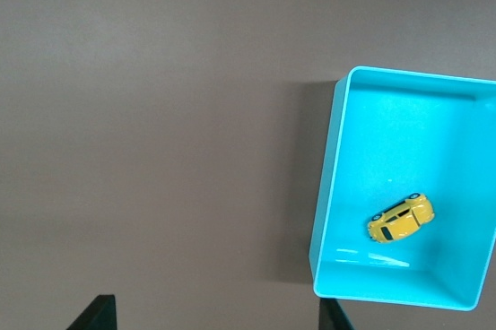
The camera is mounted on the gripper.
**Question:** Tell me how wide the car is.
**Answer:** 5.0 centimetres.

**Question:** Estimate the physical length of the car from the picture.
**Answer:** 10.5 centimetres.

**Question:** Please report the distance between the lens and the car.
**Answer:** 53.7 centimetres.

